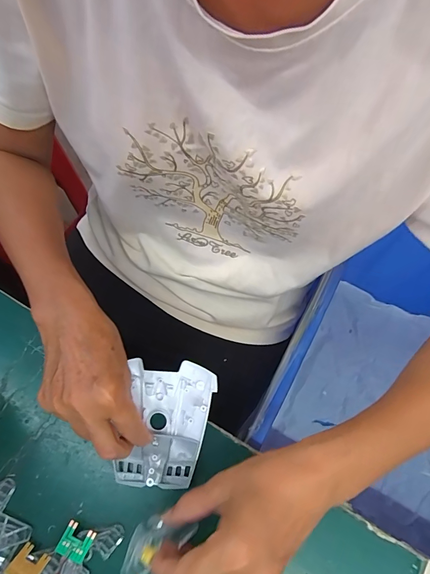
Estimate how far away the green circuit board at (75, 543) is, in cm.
28.9
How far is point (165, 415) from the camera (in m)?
0.30
